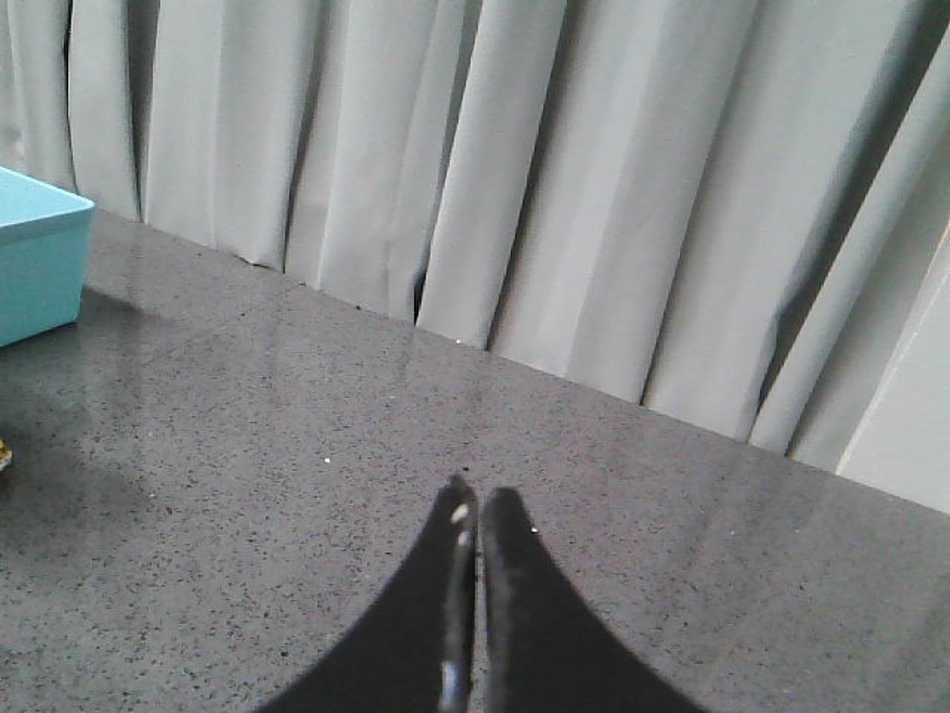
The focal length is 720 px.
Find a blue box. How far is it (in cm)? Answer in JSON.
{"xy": [45, 222], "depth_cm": 53.8}
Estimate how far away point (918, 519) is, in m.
0.64
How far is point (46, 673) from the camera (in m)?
0.33
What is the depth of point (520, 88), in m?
0.65
